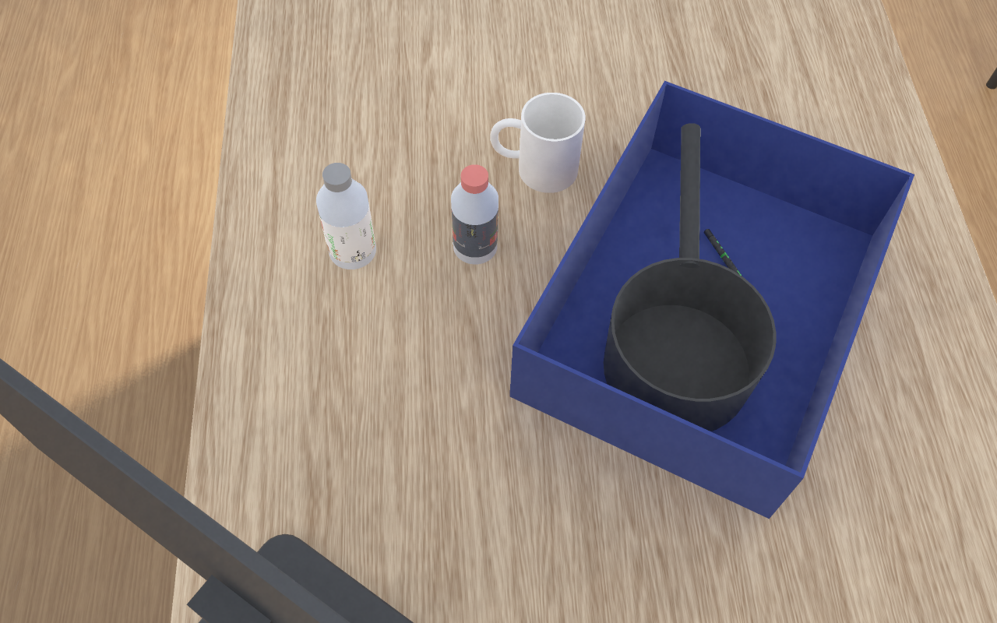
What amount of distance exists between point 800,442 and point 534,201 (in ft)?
1.416

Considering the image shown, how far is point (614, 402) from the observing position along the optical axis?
929 millimetres

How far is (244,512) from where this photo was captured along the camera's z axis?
0.969 m

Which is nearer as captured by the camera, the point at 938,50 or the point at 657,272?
the point at 657,272

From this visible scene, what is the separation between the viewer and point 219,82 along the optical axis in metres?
2.507

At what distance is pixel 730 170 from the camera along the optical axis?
1.178m

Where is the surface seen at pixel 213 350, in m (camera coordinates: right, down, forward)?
(-0.321, 0.044, 1.062)

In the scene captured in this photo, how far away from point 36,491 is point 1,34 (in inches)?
53.59

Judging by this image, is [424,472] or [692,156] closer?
[424,472]

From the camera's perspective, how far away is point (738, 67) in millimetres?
1293

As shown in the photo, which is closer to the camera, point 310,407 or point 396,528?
point 396,528

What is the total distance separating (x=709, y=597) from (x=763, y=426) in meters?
0.198

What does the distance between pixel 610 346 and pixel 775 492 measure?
219mm

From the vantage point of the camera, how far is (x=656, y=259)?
1.129 m

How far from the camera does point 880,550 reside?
960 millimetres

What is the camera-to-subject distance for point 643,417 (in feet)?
3.034

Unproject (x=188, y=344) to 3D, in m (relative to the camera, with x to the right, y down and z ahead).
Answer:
(-0.692, 0.074, 2.112)
